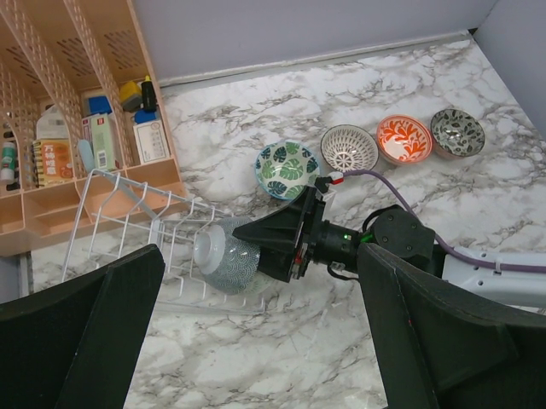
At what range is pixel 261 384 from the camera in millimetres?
533

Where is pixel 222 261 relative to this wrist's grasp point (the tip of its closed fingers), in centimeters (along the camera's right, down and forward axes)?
(-6.4, 5.0, 29.3)

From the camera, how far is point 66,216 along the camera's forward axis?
0.568 meters

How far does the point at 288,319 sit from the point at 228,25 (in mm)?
577

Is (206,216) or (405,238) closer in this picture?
(405,238)

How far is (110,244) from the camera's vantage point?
0.594 meters

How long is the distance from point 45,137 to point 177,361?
0.479 meters

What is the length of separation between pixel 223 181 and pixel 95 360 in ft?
1.890

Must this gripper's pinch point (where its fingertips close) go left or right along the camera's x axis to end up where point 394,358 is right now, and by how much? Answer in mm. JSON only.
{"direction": "right", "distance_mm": 45}

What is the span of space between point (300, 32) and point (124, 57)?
37.2cm

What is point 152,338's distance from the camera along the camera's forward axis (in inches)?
21.33

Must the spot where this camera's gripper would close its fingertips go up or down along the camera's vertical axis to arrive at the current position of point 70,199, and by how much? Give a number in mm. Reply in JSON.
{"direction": "up", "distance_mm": 35}

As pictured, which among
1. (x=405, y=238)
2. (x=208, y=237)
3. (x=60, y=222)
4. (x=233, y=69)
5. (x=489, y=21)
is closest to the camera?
(x=405, y=238)

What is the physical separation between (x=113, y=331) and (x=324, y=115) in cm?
70.3

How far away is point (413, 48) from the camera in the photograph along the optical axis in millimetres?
851

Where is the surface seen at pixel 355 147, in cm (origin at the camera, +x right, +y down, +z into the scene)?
(16.4, -12.7, 69.1)

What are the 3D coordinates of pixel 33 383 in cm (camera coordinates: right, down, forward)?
(-5.3, 3.8, 7.2)

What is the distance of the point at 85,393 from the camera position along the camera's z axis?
0.091 metres

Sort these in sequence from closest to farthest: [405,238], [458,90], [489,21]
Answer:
[405,238] < [458,90] < [489,21]

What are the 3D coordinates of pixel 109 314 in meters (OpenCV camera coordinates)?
(-0.052, 0.033, 0.103)

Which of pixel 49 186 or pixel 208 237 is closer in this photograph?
pixel 208 237

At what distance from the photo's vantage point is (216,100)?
0.732m

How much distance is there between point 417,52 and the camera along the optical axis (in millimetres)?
847

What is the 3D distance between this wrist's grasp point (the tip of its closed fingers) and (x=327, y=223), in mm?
290

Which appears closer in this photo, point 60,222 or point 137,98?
point 60,222

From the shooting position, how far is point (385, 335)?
113 mm

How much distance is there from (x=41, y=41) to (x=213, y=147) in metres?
0.334
